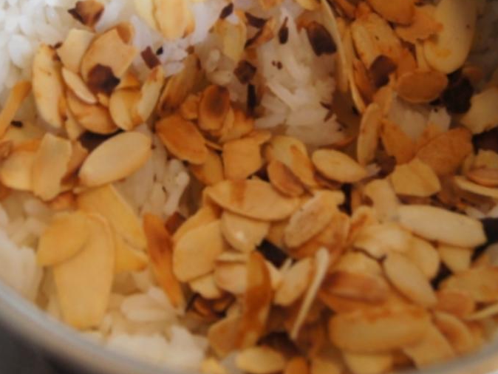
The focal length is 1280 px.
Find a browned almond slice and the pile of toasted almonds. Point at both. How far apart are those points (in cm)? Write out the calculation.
Browned almond slice: at (86, 278), depth ≈ 22.9 cm
Pile of toasted almonds: at (268, 192), depth ≈ 24.2 cm
Offset in the image plane ≈ 3.5 cm
Depth offset = 24.2 - 22.9 = 1.3 cm
Distance = √(offset in the image plane² + depth offset²) = √(3.5² + 1.3²) = 3.7 cm
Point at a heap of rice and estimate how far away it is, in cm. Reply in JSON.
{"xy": [295, 77], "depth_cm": 25.8}
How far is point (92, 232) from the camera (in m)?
0.233
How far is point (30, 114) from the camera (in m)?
0.253
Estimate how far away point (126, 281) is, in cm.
23.6
